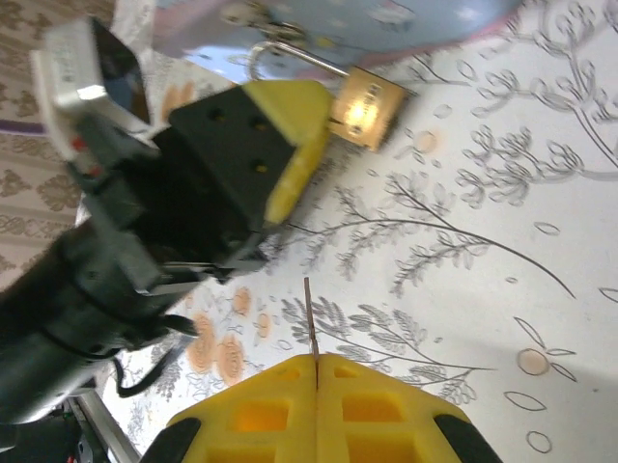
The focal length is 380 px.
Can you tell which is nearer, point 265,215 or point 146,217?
point 146,217

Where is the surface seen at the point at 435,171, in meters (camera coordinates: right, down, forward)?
(0.049, -0.024, 0.150)

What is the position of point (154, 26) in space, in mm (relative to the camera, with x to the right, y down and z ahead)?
(-77, -100, 181)

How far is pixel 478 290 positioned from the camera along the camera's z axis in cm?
13.1

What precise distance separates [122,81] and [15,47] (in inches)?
26.41

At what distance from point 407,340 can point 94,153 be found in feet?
0.444

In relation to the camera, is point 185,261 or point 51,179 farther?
point 51,179

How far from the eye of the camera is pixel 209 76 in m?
0.324

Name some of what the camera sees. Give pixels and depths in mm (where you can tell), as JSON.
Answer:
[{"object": "key", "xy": [311, 319]}, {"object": "small brass padlock", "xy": [366, 108], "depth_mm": 160}]

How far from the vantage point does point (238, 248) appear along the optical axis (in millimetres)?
153

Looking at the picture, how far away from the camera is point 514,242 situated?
124 millimetres

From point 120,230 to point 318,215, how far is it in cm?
9.8

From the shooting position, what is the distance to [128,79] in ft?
0.612

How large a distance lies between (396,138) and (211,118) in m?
0.079

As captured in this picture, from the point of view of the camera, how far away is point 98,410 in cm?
40.6

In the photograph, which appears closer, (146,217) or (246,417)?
(246,417)

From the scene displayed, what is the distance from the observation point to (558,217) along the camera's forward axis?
0.380ft

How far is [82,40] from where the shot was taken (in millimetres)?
160
